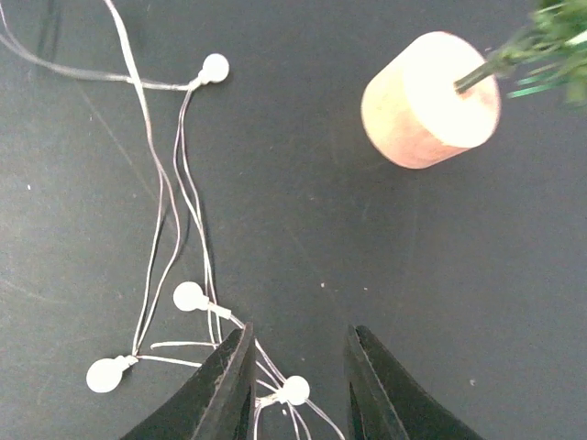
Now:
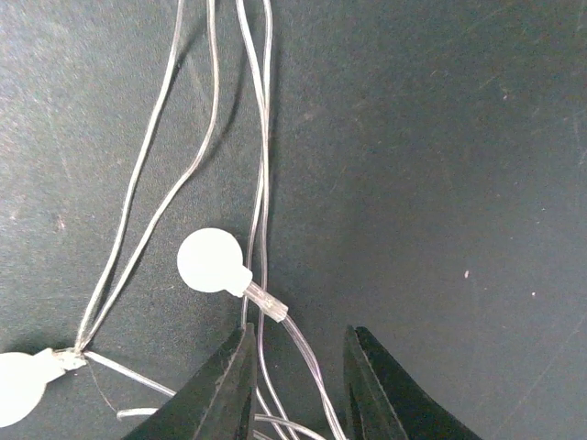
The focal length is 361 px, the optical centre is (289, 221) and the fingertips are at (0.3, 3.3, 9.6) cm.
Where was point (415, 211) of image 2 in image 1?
[283, 258]
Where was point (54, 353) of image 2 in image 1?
[123, 357]
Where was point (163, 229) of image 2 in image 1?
[165, 289]
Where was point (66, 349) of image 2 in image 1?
[128, 355]
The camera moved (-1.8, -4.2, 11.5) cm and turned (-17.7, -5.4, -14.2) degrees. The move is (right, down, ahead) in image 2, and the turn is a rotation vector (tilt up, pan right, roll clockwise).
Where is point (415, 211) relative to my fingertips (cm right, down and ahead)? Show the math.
Match in image 1: (283, 258)
Lens distortion: small
With the camera's turn undone = (283, 258) rotated by (17.7, 5.4, 14.2) degrees = (322, 148)
Parallax in x = 322 - 415 = -93 px
Pixels from centre = 322 - 289 = 33 px
Depth = (focal length * move right - pixels from centre * move ahead) / parallax = (361 * (-1.8) - 33 * 11.5) / (-93) = (-649.8 - 379.5) / (-93) = -1029.3 / (-93) = 11.1 cm
Right of the camera = (x - centre x) * depth / focal length = (415 - 289) * 11.1 / 361 = 3.9 cm
Down from the camera = (y - centre y) * depth / focal length = (211 - 221) * 11.1 / 361 = -0.3 cm
Offset = (right, down, depth) - fingertips = (3.9, -0.3, 11.1) - (0.3, 3.3, 9.6) = (3.6, -3.6, 1.5) cm
Would the fingertips close on that exact spot? no
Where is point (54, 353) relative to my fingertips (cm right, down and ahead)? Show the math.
Match in image 1: (123, 357)
Lens distortion: small
With the camera's turn undone = (123, 357) rotated by (17.7, 5.4, 14.2) degrees = (157, 202)
Parallax in y = 202 - 353 = -151 px
Pixels from centre = 202 - 221 = -19 px
Depth = (focal length * move down - pixels from centre * move ahead) / parallax = (361 * (-4.2) - (-19) * 11.5) / (-151) = (-1516.2 - (-218.5)) / (-151) = -1297.7 / (-151) = 8.6 cm
Right of the camera = (x - centre x) * depth / focal length = (54 - 289) * 8.6 / 361 = -5.6 cm
Down from the camera = (y - centre y) * depth / focal length = (353 - 221) * 8.6 / 361 = 3.1 cm
Offset = (right, down, depth) - fingertips = (-5.6, 3.1, 8.6) - (0.3, 3.3, 9.6) = (-5.9, -0.2, -1.0) cm
Would the fingertips close on that exact spot? no
